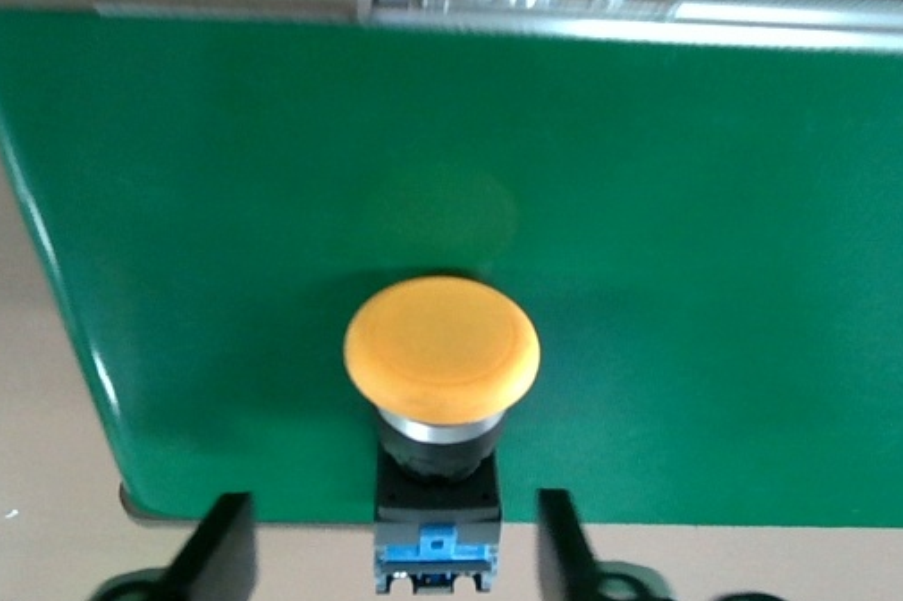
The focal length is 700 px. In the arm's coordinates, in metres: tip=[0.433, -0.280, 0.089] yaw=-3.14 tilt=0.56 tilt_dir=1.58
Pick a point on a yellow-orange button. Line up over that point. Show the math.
Yellow-orange button: at (438, 353)
Going straight down, the gripper lands at: (396, 521)
Offset right in the image ≈ 0.011 m
Offset up in the image ≈ 0.047 m
Image right, in the arm's axes = (cos(yaw), sin(yaw)) = (cos(-3.14), sin(-3.14)) = (-1.000, -0.002)
Image up, in the arm's axes = (-sin(yaw), cos(yaw)) = (0.002, -1.000)
Move = offset right × image right + offset up × image up = 0.011 × (-1.000, -0.002) + 0.047 × (0.002, -1.000) = (-0.011, -0.047) m
Target = tip + move = (0.433, -0.280) + (-0.011, -0.047) = (0.422, -0.327) m
Length of the move = √((-0.011)² + (-0.047)²) = 0.048 m
Lined up already (within 0.02 m)? 0.048 ≥ 0.02, so no
